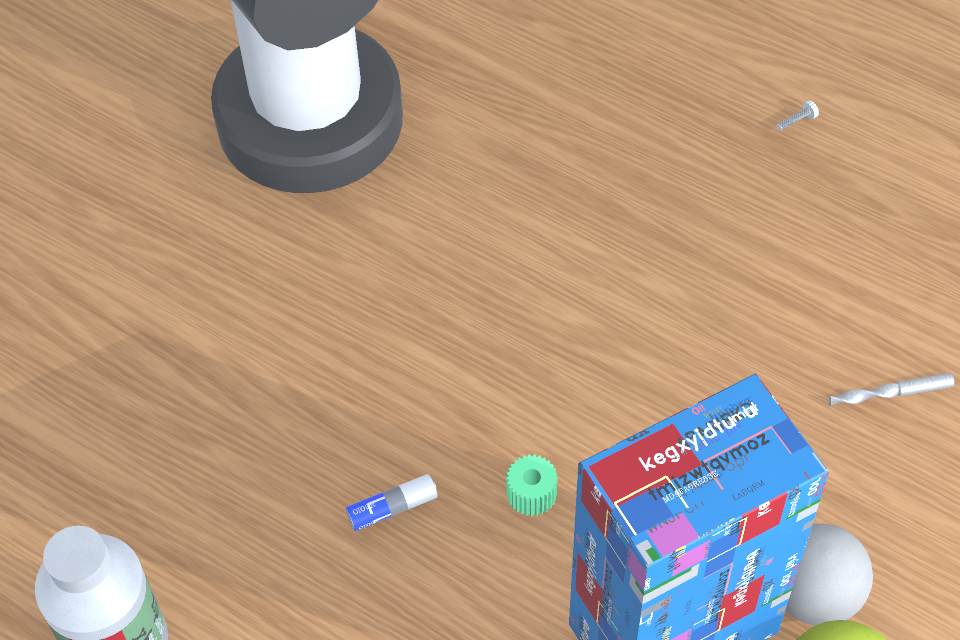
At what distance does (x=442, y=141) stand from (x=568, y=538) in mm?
289

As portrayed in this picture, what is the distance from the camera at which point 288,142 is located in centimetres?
108.2

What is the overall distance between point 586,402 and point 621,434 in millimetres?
29

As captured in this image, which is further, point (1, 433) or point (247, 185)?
point (247, 185)

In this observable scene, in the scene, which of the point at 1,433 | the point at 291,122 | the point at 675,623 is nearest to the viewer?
the point at 675,623

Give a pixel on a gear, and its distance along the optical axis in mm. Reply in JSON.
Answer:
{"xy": [531, 485], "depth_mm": 968}

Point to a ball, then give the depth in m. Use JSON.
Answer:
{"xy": [830, 577], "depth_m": 0.903}

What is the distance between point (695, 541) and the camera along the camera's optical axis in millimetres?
768

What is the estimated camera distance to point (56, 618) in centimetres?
86.7

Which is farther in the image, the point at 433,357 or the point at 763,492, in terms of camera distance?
the point at 433,357

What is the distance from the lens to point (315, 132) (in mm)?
1086

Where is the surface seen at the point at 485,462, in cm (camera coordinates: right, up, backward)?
(0.3, -8.1, -100.0)

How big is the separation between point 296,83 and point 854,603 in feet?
1.444

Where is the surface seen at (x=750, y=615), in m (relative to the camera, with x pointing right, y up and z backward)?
(0.137, -0.149, -0.891)

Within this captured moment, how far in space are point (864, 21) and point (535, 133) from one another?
23.9 cm

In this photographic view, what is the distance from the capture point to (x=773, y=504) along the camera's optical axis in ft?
2.564

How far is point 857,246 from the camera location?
1.075m

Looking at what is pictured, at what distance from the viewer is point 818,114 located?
1123 millimetres

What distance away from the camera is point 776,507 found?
2.580 feet
